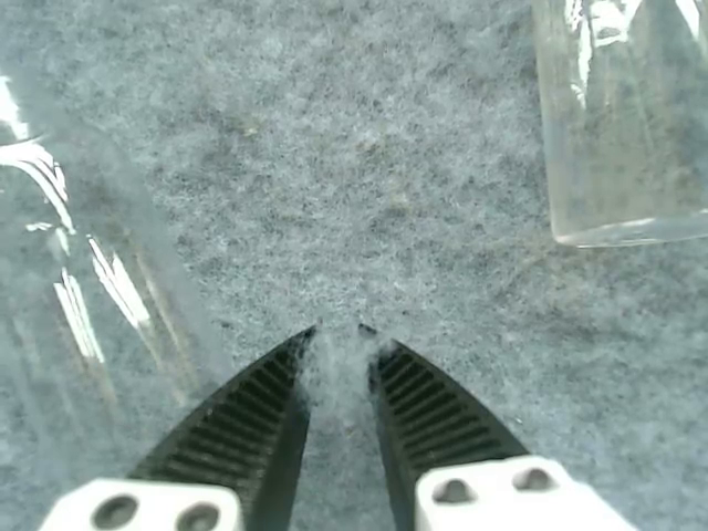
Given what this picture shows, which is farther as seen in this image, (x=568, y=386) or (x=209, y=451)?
(x=568, y=386)

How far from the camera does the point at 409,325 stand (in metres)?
0.135

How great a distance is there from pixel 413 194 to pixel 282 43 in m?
0.057

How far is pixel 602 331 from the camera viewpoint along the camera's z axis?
133mm

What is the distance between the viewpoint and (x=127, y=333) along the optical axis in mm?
137

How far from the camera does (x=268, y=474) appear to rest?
0.085 m

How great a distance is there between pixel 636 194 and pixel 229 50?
12.0 centimetres

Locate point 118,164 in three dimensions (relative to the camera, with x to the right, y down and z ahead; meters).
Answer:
(-0.066, -0.028, 0.141)

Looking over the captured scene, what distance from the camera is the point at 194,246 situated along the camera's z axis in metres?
0.139

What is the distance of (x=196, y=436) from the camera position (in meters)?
0.091

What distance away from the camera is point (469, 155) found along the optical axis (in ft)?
0.454

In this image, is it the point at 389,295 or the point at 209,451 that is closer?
the point at 209,451

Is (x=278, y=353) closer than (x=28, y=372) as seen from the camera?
Yes

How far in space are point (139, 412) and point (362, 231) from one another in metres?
0.078

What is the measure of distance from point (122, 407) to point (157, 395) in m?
0.010

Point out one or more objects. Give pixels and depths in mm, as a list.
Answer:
- grey desk (365, 199): 138 mm

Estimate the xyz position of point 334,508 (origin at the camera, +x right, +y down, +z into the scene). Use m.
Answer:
(-0.005, 0.064, 0.131)

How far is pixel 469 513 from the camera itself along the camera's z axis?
6.9cm
